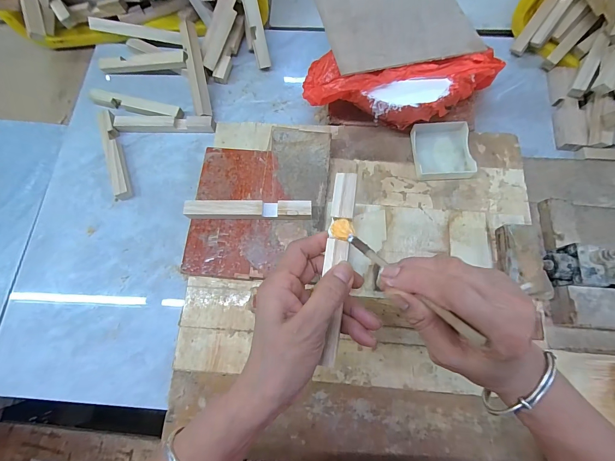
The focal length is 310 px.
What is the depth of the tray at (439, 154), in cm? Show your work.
Opposite edges: (414, 162), (476, 162)
Real span ≈ 8.2 cm
Span in the image = 476 − 414 = 62 px
Depth = focal length × real span / span in the image = 310 × 8.2 / 62 = 41.0 cm
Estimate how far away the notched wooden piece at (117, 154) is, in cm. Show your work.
Opposite edges: (104, 109), (124, 199)
Real span ≈ 13.7 cm
Span in the image = √((124 − 104)² + (199 − 109)²) = 92 px
Depth = focal length × real span / span in the image = 310 × 13.7 / 92 = 46.2 cm
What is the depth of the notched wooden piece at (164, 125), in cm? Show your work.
Opposite edges: (112, 124), (215, 124)
Real span ≈ 15.9 cm
Span in the image = 215 − 112 = 103 px
Depth = focal length × real span / span in the image = 310 × 15.9 / 103 = 47.9 cm
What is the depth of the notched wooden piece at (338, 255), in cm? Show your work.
Opposite edges: (345, 173), (323, 366)
Real span ≈ 14.9 cm
Span in the image = √((345 − 323)² + (366 − 173)²) = 194 px
Depth = focal length × real span / span in the image = 310 × 14.9 / 194 = 23.8 cm
